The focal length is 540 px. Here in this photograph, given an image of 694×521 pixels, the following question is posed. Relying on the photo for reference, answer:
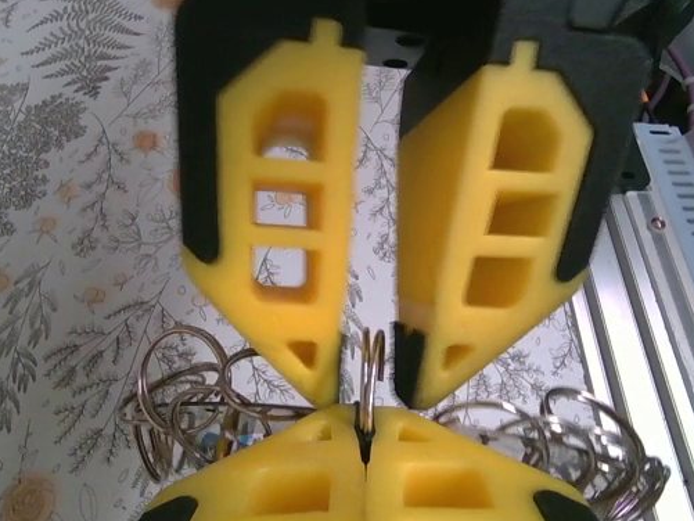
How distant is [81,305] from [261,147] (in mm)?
301

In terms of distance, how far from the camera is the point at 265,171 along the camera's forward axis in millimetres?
80

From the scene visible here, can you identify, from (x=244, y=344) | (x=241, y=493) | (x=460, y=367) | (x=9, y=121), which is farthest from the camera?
(x=9, y=121)

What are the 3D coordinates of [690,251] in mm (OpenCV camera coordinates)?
(243, -6, 374)

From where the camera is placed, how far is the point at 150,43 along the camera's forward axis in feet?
1.51

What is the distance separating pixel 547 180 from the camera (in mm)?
84

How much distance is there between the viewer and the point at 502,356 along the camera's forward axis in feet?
1.09

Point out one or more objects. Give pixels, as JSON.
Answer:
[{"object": "keyring", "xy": [376, 360]}]

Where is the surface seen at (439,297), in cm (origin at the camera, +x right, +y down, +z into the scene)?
(1.5, 0.6, 8.9)

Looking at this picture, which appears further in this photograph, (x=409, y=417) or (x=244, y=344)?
(x=244, y=344)

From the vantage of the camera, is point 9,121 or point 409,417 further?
point 9,121

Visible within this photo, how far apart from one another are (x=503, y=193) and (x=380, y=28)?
0.05 meters

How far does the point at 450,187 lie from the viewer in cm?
8.6

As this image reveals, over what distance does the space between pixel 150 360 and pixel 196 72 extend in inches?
11.17

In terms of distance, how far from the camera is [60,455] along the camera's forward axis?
30.0 centimetres

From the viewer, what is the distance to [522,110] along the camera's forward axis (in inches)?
3.16

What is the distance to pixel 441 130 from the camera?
3.70 inches

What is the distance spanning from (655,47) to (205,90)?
14.36 inches
